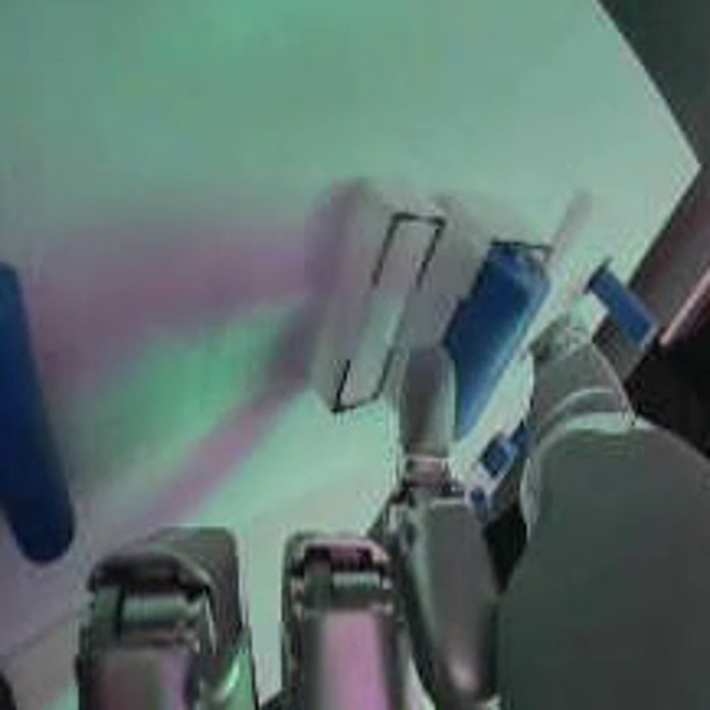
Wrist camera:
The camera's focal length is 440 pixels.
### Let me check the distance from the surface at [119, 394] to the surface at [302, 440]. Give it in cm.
6.6 centimeters

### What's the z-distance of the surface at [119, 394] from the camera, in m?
0.097 meters

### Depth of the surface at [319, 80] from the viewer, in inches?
3.5 inches

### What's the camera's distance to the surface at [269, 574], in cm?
18.4 centimeters

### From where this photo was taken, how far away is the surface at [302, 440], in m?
0.150 meters

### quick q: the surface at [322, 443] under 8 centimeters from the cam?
No

